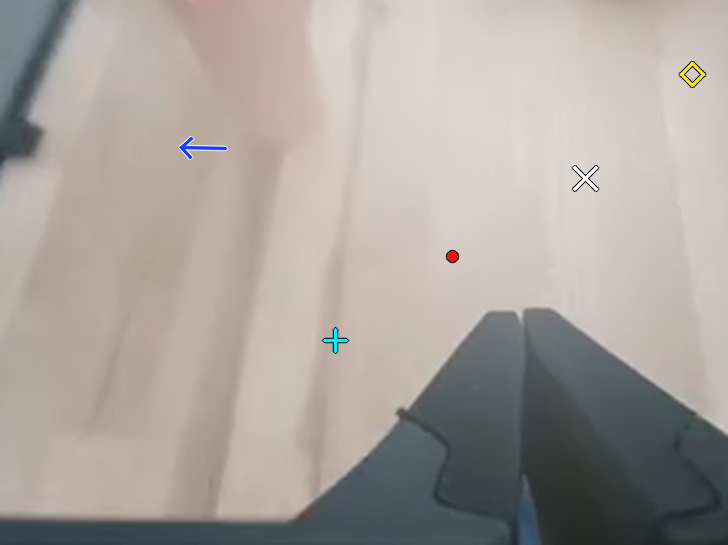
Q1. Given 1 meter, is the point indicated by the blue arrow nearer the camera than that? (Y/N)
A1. Y

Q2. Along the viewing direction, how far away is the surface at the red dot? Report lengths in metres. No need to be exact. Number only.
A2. 0.47

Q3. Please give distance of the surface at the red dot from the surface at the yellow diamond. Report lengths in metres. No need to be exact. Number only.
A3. 0.20

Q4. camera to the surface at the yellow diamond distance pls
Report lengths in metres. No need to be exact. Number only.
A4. 0.51

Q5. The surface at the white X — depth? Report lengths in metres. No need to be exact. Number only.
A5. 0.48

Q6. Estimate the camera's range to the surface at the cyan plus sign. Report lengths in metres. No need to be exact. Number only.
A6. 0.45

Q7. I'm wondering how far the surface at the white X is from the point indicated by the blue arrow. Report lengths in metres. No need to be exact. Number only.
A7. 0.25

